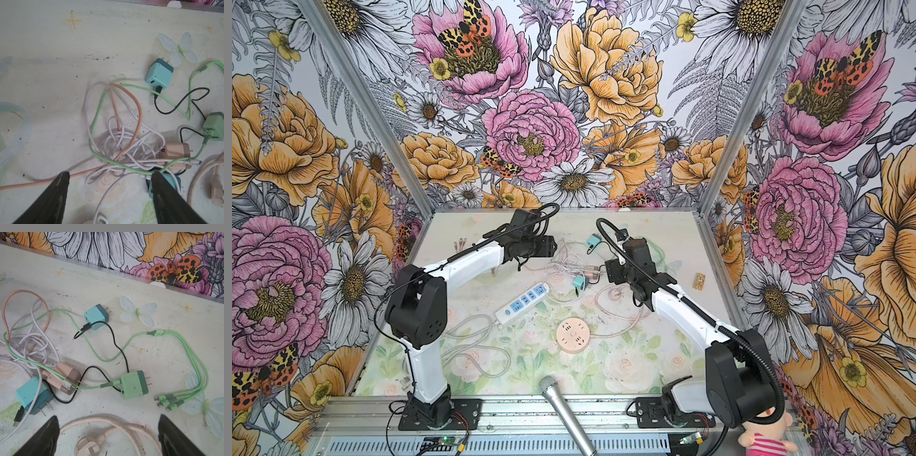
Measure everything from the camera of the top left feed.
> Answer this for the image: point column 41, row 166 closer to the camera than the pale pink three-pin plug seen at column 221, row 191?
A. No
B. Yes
B
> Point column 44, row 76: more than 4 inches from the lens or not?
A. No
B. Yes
B
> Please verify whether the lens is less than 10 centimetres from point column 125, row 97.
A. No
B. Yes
A
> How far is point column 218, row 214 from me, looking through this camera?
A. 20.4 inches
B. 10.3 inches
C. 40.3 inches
B
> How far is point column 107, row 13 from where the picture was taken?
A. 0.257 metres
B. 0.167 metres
A
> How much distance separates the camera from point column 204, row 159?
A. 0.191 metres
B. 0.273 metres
B
